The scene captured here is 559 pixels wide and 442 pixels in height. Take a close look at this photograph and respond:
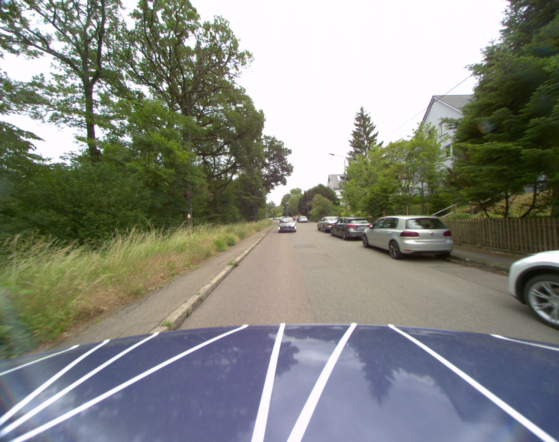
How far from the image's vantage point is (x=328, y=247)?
1111cm

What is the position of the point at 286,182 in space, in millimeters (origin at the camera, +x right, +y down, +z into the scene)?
(1555, -8122, 43830)

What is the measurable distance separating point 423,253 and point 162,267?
24.1 feet

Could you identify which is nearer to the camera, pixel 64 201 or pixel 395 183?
pixel 64 201

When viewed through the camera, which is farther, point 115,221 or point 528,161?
point 115,221

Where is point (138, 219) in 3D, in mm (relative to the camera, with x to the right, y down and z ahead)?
(-7038, -62, 10682)

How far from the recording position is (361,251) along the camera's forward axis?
9.52 metres

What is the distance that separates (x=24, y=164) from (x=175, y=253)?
1722cm

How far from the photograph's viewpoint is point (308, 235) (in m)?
18.0

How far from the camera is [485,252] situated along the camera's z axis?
7.20 meters

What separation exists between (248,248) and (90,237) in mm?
6784

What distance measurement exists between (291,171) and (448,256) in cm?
3904

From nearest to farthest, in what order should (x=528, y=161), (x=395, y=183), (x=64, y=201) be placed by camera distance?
(x=528, y=161) < (x=64, y=201) < (x=395, y=183)

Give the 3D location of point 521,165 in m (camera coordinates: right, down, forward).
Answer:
(6.54, -1.49, 5.53)

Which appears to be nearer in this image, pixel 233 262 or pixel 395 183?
pixel 233 262

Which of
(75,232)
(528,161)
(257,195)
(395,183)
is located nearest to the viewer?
(528,161)

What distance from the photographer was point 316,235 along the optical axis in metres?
17.9

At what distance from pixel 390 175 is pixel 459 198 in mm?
7278

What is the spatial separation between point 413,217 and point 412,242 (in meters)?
10.7

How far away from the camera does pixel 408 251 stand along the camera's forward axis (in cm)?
645

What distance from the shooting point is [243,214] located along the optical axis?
37975 millimetres

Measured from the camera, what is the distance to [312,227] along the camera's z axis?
89.8 ft

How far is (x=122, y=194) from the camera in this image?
9.85 m
